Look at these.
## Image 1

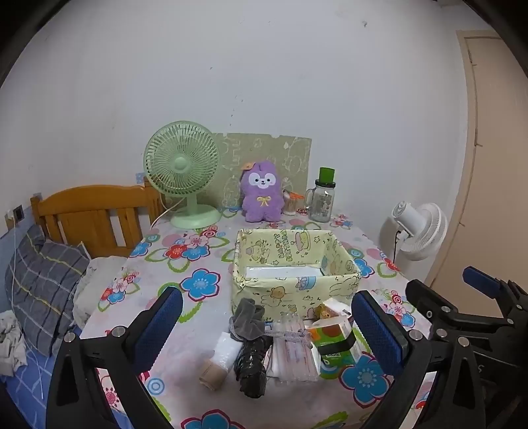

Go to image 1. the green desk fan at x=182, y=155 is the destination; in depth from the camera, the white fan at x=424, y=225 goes closer
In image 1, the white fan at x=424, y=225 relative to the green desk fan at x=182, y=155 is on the right.
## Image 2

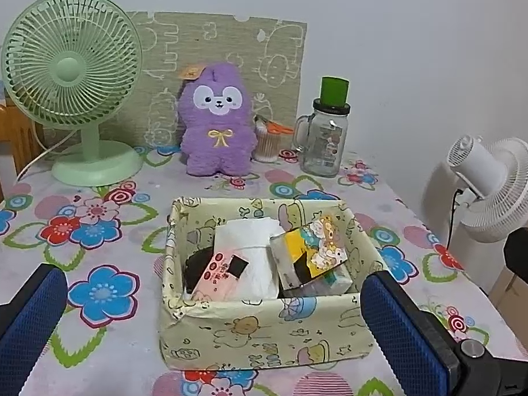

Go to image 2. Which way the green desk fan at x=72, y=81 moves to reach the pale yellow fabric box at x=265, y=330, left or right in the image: right.
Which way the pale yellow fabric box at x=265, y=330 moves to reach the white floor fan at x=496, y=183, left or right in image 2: right.
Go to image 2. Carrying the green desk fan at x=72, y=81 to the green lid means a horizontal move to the right in the frame.
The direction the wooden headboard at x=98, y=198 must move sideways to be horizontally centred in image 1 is right.
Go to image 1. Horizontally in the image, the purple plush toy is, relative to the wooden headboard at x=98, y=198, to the right.
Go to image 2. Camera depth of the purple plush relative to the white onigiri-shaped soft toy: farther.
